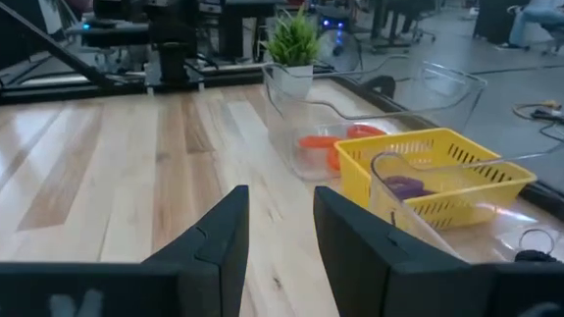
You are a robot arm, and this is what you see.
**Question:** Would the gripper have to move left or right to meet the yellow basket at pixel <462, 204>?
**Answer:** right

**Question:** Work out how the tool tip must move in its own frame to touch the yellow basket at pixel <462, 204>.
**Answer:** Right: 0.179m / down: 0.096m / forward: 0.151m.

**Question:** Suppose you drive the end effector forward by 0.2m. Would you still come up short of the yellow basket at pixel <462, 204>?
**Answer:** Nope.

